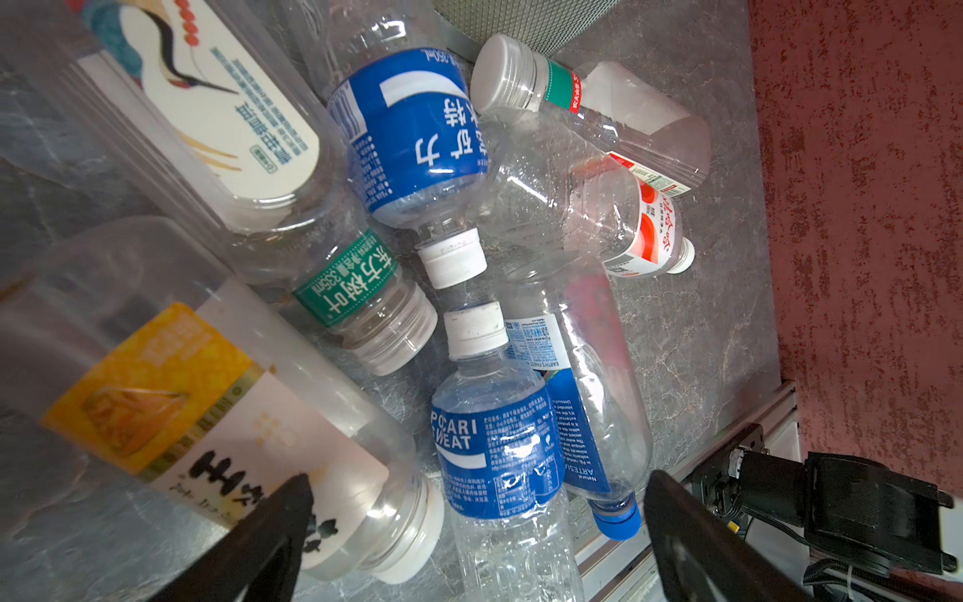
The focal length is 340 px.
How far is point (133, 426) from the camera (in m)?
0.09
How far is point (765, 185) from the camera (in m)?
0.62
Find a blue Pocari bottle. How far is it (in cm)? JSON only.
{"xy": [493, 417], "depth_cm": 15.0}
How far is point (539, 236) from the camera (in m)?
0.20
